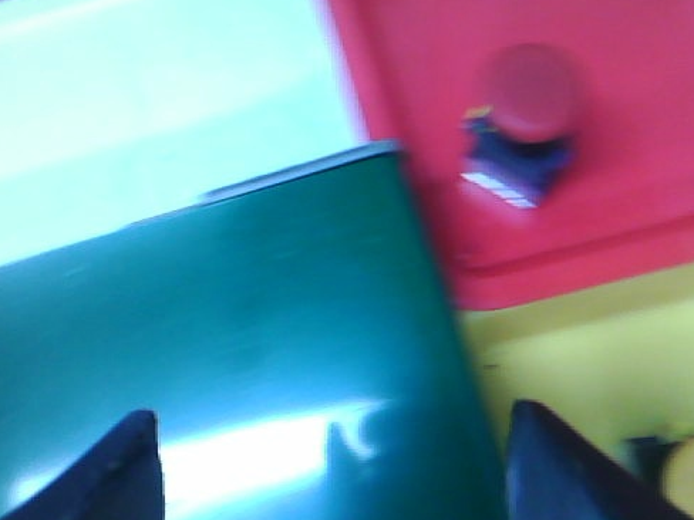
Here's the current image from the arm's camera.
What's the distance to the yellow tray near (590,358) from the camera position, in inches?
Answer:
About 12 inches.
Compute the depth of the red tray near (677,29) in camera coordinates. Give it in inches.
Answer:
About 14 inches.
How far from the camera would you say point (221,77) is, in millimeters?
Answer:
About 361 millimeters.
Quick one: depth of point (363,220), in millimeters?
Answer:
About 261 millimeters.
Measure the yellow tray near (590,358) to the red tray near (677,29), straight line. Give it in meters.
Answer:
About 0.17 meters.
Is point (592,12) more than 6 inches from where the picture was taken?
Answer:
Yes.
